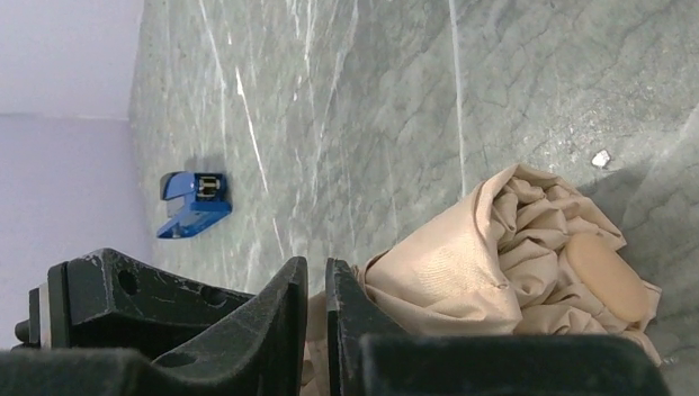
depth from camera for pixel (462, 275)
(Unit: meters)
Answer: Roughly 0.110 m.
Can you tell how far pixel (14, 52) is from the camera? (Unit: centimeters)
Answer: Roughly 63.1 cm.
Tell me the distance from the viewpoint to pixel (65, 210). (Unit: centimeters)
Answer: Roughly 74.6 cm.
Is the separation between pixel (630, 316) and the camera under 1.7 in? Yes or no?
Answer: No.
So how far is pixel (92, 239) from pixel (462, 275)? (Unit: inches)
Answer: Roughly 30.2 in.
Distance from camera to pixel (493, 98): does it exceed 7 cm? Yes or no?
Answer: Yes.
